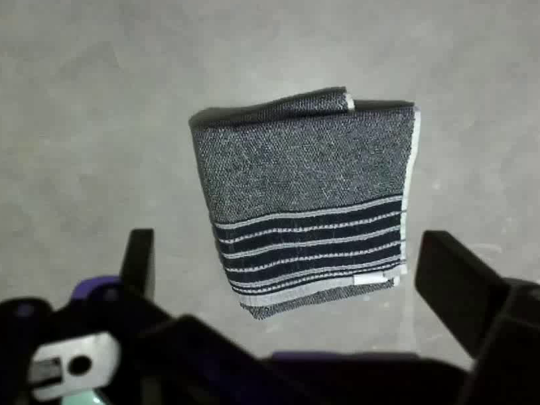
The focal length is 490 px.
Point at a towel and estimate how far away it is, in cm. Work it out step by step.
Position in the image: (306, 155)
Edges: (210, 218), (409, 184)
Size in the image = √((409 − 210)² + (218 − 184)²) = 202 px
Real size ≈ 23.5 cm
Distance = focal length × real size / size in the image = 490 × 23.5 / 202 = 57.0 cm
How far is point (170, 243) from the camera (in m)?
0.617
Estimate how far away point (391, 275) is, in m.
0.606
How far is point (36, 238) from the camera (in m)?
0.616
